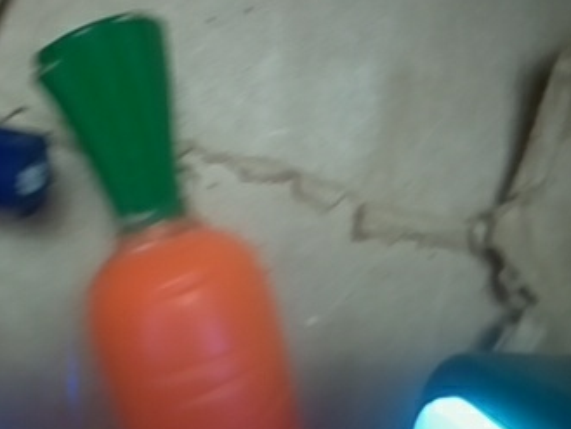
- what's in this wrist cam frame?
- An orange plastic toy carrot with a green top lies on a cracked, pale surface, with a dark blue object at the left edge and a dark teal item with a bright glowing patch at the bottom right.
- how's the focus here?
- Soft and blurry.
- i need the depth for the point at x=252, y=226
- Its depth is about 0.105 metres.
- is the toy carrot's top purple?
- No, the carrot's top is green.
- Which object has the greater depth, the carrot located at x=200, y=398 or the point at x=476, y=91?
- Farther: the point at x=476, y=91
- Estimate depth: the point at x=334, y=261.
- I'd say 0.107 metres.
